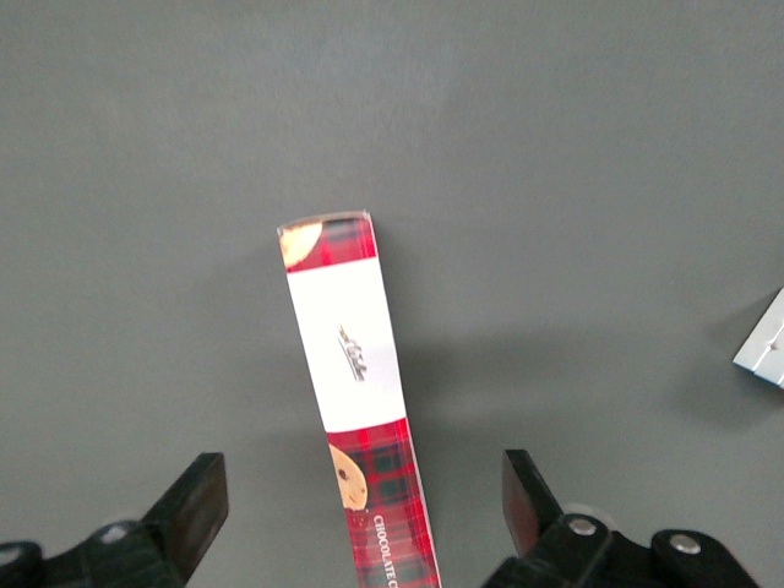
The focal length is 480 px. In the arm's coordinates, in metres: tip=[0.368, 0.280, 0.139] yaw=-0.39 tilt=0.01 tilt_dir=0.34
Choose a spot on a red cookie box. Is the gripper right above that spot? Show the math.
Red cookie box: pixel (360, 406)
Spot straight below the gripper: (367, 395)
Gap right in the image: about -0.003 m
Gap up in the image: about -0.004 m
Image right, in the arm's axes = (cos(yaw), sin(yaw)) = (cos(-0.39), sin(-0.39)) = (0.925, -0.380)
Image up, in the arm's axes = (-sin(yaw), cos(yaw)) = (0.380, 0.925)
Move = gap right * image right + gap up * image up = -0.003 * (0.925, -0.380) + (-0.004) * (0.380, 0.925) = (-0.004, -0.003) m
New position = tip + move = (0.368, 0.280) + (-0.004, -0.003) = (0.364, 0.277) m
Distance to move = sqrt((-0.004)^2 + (-0.003)^2) = 0.005 m
Lined up (within 0.02 m)? 0.005 < 0.02, so yes
